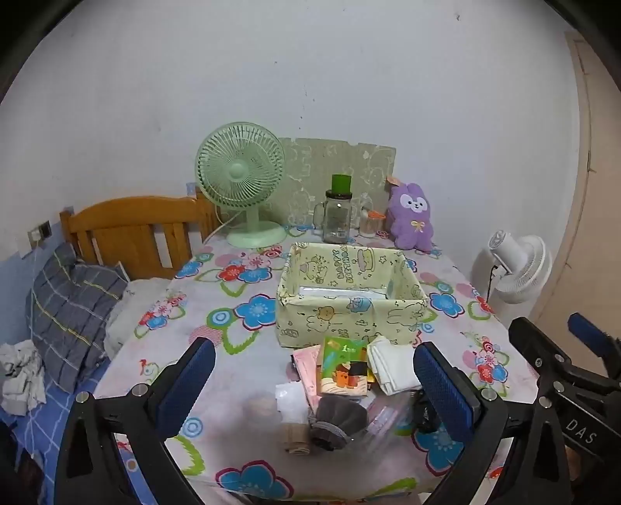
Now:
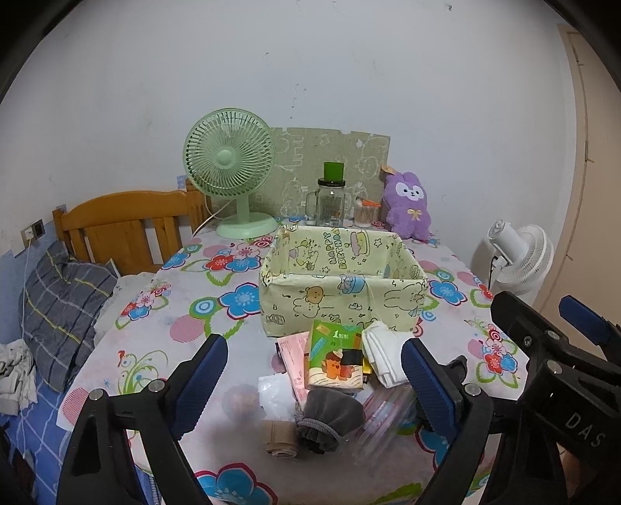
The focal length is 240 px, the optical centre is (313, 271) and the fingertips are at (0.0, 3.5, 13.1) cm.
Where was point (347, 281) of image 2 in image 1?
[355, 301]
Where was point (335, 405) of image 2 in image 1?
[344, 410]
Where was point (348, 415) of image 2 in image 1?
[354, 419]
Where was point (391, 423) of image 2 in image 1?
[390, 426]
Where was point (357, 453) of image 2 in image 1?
[361, 451]
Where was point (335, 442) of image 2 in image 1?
[344, 441]
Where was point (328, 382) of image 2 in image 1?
[338, 390]
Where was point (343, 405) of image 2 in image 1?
[351, 410]
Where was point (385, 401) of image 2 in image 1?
[386, 407]
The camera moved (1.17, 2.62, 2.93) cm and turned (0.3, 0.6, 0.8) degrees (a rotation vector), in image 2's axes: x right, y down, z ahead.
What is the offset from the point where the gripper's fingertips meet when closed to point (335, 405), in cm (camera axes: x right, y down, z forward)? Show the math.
Same point in image 1: (344, 410)
Lens distortion: too large to triangulate
Depth by eye ≈ 17.8 cm
Right of the camera ≈ 1.9 cm
Down from the camera ≈ 11.2 cm
From the fingertips = (right, down, depth) − fingertips = (1.9, 11.2, 17.8) − (0.0, 3.5, 13.1) = (1.9, 7.7, 4.7) cm
Is that point where the fingertips would close? no
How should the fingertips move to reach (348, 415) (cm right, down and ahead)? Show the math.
Same point in image 1: (354, 419)
Lens distortion: too large to triangulate
Depth by eye ≈ 17.0 cm
Right of the camera ≈ 2.9 cm
Down from the camera ≈ 11.9 cm
From the fingertips = (right, down, depth) − fingertips = (2.9, 11.9, 17.0) − (0.0, 3.5, 13.1) = (2.9, 8.4, 3.9) cm
Is that point where the fingertips would close? no
